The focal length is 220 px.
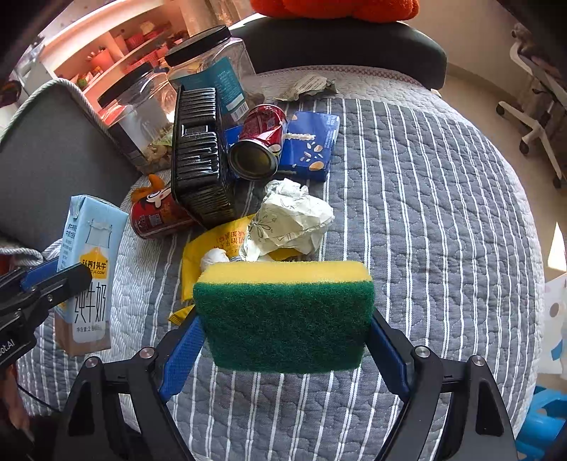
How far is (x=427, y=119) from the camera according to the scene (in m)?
0.23

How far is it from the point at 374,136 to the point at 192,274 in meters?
0.26

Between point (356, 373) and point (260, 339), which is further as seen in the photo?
point (356, 373)

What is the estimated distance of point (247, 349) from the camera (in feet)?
0.34

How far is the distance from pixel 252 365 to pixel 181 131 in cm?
18.1

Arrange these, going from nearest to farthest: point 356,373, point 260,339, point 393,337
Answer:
point 393,337 → point 260,339 → point 356,373

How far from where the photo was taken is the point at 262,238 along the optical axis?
170mm

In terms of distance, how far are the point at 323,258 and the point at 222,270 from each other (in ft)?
0.37

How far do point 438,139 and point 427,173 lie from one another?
7.4 centimetres

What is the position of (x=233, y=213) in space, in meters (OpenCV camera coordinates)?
(-0.048, -0.034, 0.197)

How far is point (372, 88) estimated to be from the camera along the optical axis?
0.26 meters

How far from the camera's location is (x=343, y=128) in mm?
241

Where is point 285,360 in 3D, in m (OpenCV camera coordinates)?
(0.000, 0.058, 0.104)

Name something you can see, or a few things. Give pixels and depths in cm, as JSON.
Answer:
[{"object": "yellow-green sponge", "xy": [285, 316], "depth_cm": 9.6}]

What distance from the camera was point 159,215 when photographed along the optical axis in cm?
19.8

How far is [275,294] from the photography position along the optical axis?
0.309 feet

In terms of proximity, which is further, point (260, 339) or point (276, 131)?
point (276, 131)

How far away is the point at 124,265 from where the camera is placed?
0.23 m
